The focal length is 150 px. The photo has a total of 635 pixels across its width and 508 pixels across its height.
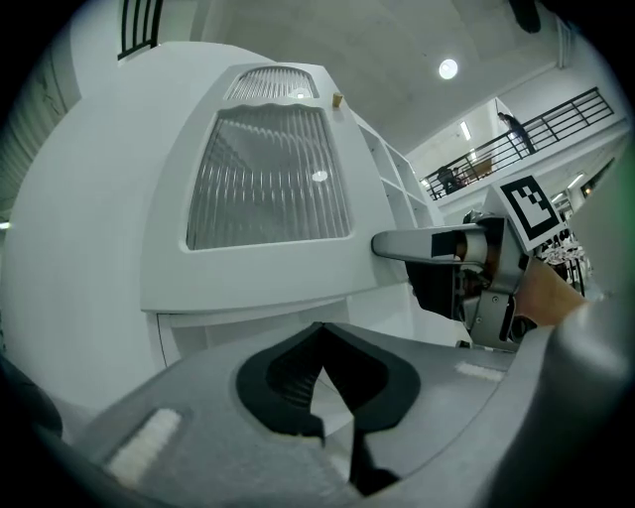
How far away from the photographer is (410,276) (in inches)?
6.32

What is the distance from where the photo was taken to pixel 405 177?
75.0cm

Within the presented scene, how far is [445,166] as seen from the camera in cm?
306.9

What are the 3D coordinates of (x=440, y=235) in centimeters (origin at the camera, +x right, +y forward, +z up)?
(10.0, 10.3, 1.3)

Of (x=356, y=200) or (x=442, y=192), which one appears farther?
(x=442, y=192)

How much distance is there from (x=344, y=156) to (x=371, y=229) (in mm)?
100

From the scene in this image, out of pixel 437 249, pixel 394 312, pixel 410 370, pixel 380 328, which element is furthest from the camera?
pixel 394 312

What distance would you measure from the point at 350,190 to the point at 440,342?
99.8 cm

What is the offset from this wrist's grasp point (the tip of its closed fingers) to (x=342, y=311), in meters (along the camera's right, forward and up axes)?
(0.036, 0.151, -0.055)

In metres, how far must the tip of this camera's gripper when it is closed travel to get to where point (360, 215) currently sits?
0.11

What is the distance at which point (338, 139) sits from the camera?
17.4 cm

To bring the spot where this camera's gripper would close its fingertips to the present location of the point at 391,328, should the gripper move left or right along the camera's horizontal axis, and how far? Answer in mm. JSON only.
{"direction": "right", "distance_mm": 348}

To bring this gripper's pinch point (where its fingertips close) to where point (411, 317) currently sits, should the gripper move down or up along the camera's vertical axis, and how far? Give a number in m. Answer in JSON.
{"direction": "down", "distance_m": 0.335}

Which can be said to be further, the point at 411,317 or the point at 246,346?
the point at 411,317

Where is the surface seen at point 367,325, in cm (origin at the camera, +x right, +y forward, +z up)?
(20.2, 56.4, -30.5)

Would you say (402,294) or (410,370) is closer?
(410,370)

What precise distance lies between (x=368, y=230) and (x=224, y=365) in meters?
0.43

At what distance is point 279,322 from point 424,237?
398 mm

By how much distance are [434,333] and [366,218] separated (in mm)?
941

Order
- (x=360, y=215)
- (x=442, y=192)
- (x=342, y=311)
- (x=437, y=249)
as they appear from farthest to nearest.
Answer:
1. (x=442, y=192)
2. (x=342, y=311)
3. (x=360, y=215)
4. (x=437, y=249)

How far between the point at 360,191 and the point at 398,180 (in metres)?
0.53

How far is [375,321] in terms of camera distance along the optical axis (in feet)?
1.95

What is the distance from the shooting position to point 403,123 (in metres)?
3.13

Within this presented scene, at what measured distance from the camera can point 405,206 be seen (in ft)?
1.72

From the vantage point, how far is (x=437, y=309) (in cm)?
14.1

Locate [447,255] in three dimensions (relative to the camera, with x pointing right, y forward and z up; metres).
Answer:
(0.104, 0.099, -0.003)

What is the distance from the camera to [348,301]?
25.9cm
